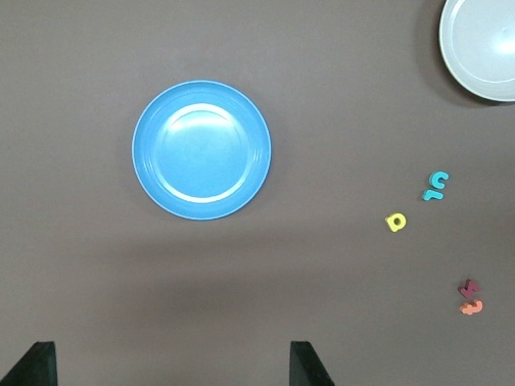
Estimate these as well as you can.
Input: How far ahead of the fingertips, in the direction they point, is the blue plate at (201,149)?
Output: About 16.9 inches.
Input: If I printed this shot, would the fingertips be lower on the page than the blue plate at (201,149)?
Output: Yes.
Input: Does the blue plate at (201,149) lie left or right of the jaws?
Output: The blue plate at (201,149)? right.
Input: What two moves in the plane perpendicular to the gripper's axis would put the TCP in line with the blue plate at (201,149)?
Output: It's 0.5 inches right and 3.9 inches up in the gripper's frame.
